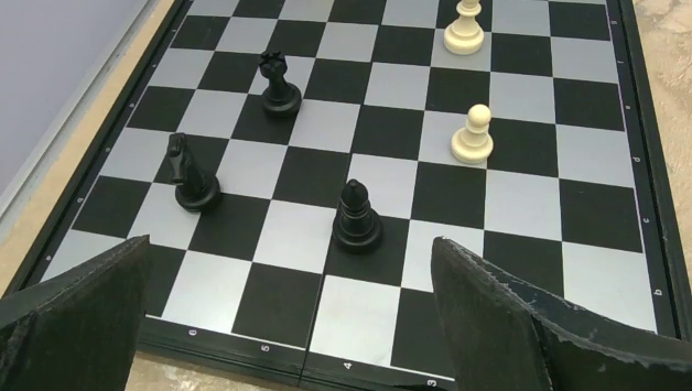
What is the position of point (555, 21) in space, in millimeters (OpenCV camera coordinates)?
(134, -112, 307)

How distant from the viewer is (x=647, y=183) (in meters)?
0.244

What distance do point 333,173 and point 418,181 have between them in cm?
4.5

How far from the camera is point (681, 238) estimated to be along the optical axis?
249mm

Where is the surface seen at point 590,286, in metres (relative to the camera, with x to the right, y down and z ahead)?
(0.108, 0.040, 0.218)

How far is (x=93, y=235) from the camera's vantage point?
0.806 feet

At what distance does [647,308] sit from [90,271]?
218 mm

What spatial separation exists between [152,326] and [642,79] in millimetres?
295

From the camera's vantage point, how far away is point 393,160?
0.846 feet

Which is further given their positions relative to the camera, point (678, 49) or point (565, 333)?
point (678, 49)

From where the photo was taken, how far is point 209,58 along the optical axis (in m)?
0.308

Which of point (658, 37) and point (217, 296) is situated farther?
point (658, 37)

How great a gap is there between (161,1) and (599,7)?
0.328 m

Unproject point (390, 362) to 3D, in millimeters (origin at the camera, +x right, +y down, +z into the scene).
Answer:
(18, 71, 206)

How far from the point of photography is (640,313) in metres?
0.212

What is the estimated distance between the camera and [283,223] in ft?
0.794

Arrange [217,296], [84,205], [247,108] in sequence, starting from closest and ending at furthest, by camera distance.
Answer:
[217,296]
[84,205]
[247,108]

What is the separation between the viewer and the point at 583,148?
0.840 feet

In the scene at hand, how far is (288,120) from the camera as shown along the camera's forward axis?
0.277 metres

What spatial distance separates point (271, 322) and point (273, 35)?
195 mm

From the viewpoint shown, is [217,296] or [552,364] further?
[217,296]

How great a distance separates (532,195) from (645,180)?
0.057m

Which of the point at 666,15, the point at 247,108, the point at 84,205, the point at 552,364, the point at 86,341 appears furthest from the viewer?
the point at 666,15
